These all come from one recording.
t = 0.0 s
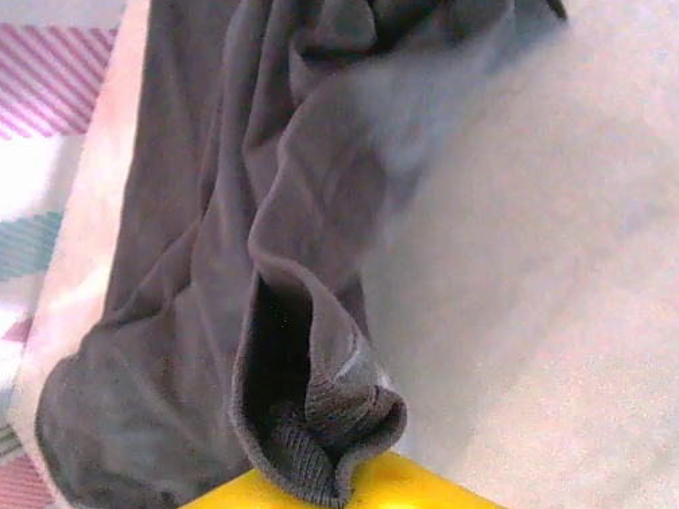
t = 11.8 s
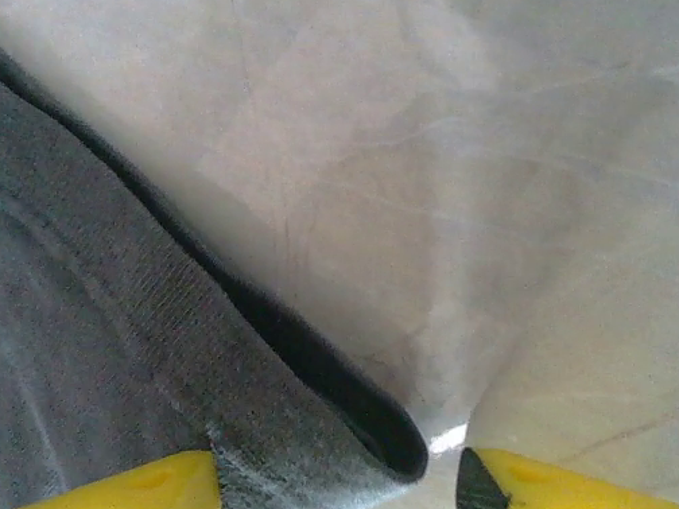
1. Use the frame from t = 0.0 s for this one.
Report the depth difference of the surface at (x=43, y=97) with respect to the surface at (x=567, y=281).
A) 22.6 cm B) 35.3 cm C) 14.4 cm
C
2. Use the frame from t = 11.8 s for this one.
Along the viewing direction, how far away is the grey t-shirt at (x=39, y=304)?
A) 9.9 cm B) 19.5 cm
A
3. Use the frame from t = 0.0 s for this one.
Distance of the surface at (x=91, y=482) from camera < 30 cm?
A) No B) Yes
A
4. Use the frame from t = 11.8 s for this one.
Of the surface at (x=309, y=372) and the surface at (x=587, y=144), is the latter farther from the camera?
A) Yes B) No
B
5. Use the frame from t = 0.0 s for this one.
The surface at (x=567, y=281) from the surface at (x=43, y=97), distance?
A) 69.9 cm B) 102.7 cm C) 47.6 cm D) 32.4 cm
D
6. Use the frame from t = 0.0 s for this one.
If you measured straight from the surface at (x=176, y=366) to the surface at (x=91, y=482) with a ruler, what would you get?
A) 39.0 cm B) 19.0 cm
B
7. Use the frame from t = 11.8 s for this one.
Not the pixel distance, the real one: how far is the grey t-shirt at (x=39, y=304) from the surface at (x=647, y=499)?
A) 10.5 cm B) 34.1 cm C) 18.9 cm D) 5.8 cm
A
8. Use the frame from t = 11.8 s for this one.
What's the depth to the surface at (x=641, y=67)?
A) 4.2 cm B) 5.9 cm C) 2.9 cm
B
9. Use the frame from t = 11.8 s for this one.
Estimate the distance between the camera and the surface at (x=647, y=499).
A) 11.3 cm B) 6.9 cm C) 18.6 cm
B
